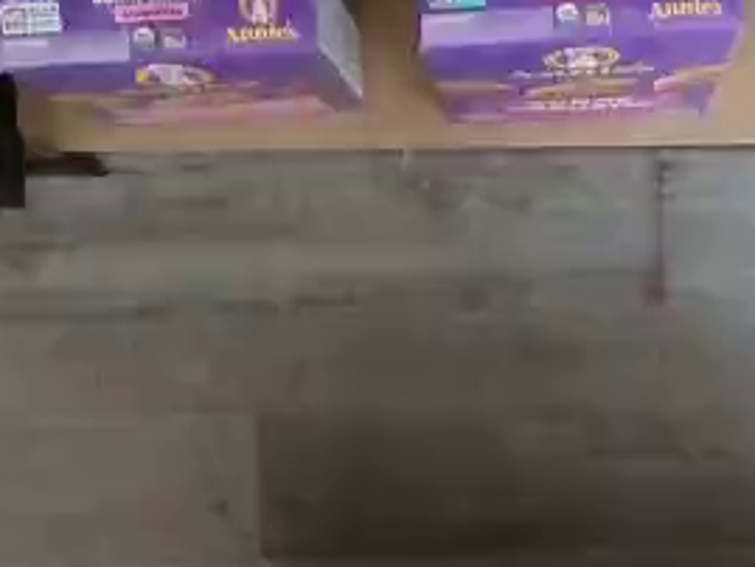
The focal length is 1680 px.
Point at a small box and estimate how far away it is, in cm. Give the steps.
Pixel: (624, 21)
Endpoints: (421, 30), (741, 17)
Apparent size = √((741 - 421)² + (30 - 17)²) = 320 px
Actual size ≈ 13.7 cm
Distance = focal length × actual size / apparent size = 1680 × 13.7 / 320 = 71.9 cm
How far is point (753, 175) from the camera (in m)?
1.005
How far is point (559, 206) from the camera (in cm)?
101.1
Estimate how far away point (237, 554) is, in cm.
102.0
